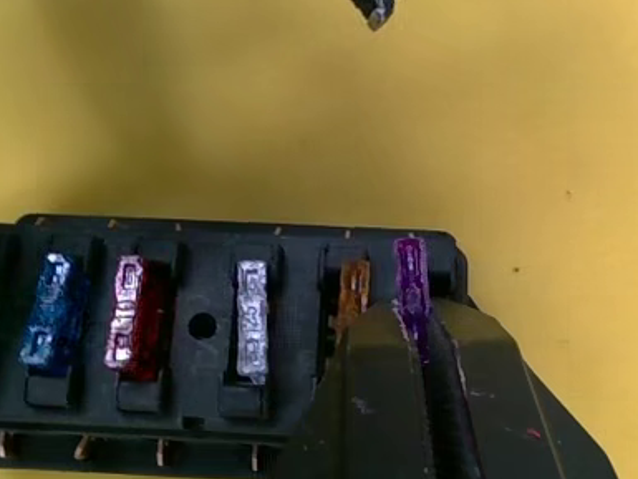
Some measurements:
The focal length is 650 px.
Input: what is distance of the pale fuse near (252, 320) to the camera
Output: approximately 103 millimetres
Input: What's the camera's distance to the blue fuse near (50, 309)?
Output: approximately 106 millimetres
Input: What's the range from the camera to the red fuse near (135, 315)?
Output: approximately 104 millimetres
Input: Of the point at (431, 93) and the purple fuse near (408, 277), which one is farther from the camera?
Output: the point at (431, 93)
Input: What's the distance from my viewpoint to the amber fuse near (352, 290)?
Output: approximately 106 millimetres
